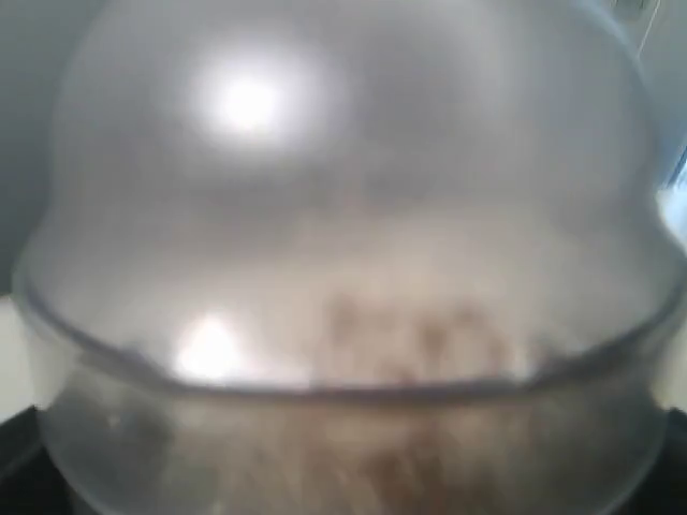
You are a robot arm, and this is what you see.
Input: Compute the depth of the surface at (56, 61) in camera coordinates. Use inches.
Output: The camera is 25 inches from the surface at (56, 61).
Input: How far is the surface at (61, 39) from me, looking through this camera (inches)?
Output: 25 inches.
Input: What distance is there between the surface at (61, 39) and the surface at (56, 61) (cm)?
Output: ~3 centimeters
